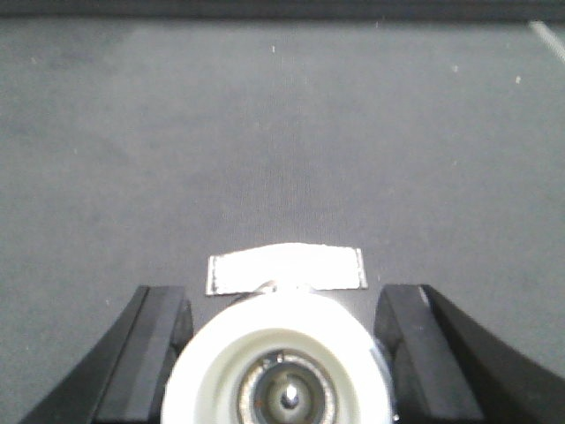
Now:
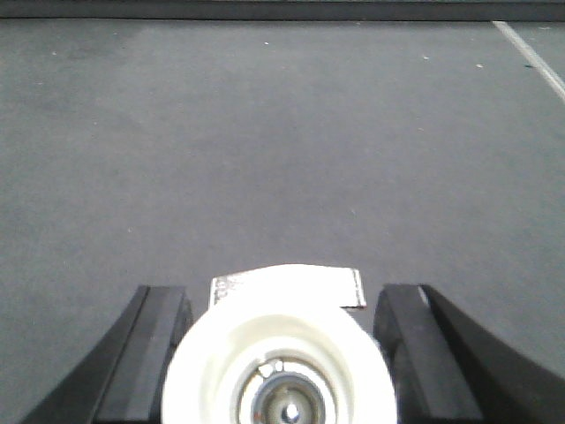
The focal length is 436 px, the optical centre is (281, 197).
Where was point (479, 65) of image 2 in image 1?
[517, 78]
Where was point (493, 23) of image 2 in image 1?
[530, 24]
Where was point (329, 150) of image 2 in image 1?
[348, 190]
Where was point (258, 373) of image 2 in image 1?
moved
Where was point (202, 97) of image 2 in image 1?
[200, 118]
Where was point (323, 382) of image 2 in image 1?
moved
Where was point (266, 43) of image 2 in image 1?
[272, 48]
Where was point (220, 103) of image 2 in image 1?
[220, 126]
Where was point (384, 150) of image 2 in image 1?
[413, 190]
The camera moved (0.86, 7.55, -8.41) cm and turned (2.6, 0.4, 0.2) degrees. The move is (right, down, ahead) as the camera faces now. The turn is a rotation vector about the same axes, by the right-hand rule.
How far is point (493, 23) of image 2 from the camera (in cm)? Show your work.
Same point in image 1: (530, 24)
Lens distortion: small
Without the rotation = (530, 24) rotated by (-2.6, -0.4, -0.2) degrees = (521, 46)
Parallax in x = 521 - 493 = 28 px
Pixels from centre = 521 - 281 = 240 px
Depth = (focal length × move right - pixels from centre × move ahead) / parallax = (436 × 0.86 - 240 × (-8.41)) / 28 = (374.96 - (-2018.4)) / 28 = 2393.36 / 28 = 85.5 cm
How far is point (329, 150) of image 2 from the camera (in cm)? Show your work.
Same point in image 1: (348, 190)
Lens distortion: small
Without the rotation = (348, 190) rotated by (-2.6, -0.4, -0.2) degrees = (345, 210)
Parallax in y = 210 - 150 = 60 px
Pixels from centre = 210 - 197 = 13 px
Depth = (focal length × move down - pixels from centre × move ahead) / parallax = (436 × 7.55 - 13 × (-8.41)) / 60 = (3291.8 - (-109.33)) / 60 = 3401.13 / 60 = 56.7 cm
